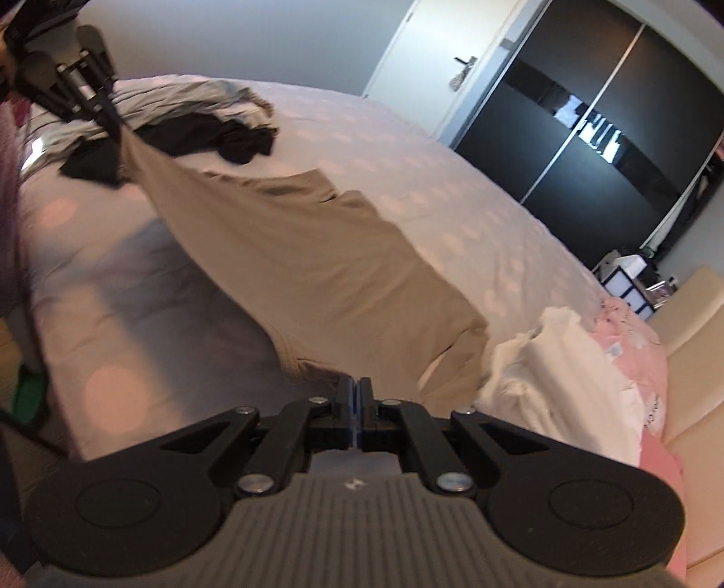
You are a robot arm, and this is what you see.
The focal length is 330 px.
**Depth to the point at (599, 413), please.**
roughly 32.8 cm

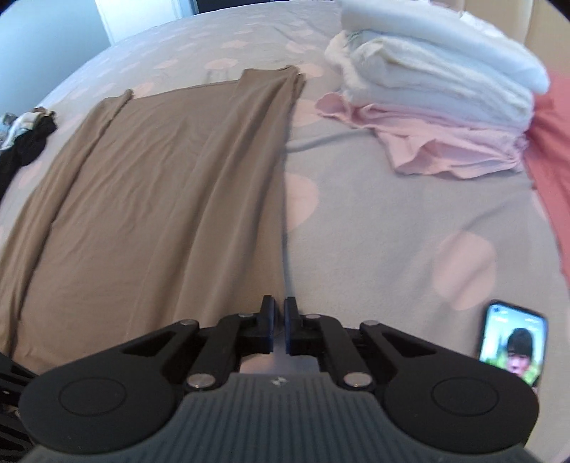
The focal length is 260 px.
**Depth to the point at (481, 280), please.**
roughly 16.9 cm

